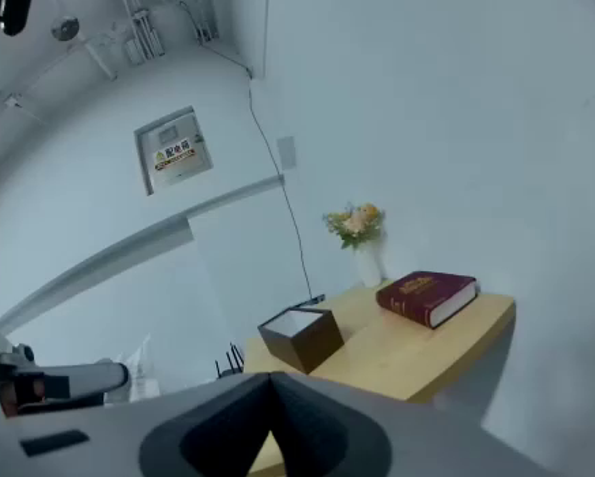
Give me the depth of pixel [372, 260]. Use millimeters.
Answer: 749 mm
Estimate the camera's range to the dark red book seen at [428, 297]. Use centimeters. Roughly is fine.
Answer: 41 cm
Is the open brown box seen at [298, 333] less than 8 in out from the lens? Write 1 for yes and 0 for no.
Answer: 0
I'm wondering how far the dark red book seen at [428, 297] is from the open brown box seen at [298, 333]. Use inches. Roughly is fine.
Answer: 12 in
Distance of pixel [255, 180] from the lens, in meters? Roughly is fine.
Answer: 1.24 m
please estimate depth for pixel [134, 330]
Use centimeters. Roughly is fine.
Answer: 106 cm
